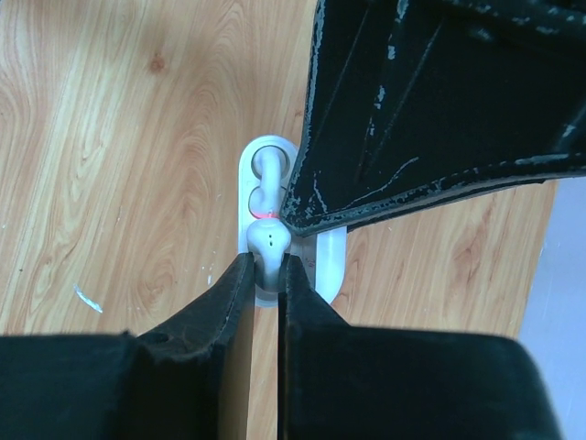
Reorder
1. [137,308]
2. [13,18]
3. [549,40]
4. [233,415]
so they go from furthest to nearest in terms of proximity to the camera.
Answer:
[137,308], [13,18], [233,415], [549,40]

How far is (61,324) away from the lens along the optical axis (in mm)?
321

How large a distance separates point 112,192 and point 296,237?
0.24 meters

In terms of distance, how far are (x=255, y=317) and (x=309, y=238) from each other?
11.17 inches

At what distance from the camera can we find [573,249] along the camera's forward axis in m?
0.57

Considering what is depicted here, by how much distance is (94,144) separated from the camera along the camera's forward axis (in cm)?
31.7

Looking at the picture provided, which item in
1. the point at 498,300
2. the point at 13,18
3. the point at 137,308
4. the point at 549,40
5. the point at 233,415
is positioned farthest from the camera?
the point at 498,300

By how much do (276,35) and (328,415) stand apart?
0.40 metres

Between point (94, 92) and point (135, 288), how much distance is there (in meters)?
0.17

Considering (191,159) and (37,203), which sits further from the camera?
(191,159)

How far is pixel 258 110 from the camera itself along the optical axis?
37.8cm

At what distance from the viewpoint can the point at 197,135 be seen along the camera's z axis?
0.35m

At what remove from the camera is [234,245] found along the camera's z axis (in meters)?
0.38

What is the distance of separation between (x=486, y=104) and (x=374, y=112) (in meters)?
0.03

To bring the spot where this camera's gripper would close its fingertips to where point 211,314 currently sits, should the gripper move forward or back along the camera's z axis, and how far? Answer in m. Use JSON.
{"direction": "back", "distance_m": 0.060}

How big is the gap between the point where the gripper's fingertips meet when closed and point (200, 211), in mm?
228

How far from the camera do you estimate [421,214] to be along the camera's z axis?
1.597 feet

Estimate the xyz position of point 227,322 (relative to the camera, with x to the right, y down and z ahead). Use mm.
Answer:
(-15, 23, 87)

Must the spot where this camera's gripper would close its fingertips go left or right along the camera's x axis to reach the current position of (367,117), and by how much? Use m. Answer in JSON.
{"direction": "right", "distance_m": 0.031}

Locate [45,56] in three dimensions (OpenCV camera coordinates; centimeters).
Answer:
(-19.2, -12.7, 29.4)

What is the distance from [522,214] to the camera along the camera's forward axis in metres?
0.57

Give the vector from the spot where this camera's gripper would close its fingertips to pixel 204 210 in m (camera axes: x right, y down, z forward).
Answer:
(-0.071, -0.026, 0.216)

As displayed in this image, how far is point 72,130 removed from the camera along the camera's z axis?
30.8cm

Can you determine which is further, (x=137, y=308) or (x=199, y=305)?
(x=137, y=308)

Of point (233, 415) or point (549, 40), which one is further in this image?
point (233, 415)

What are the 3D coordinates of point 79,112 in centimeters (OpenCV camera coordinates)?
(-17.3, -8.7, 30.9)
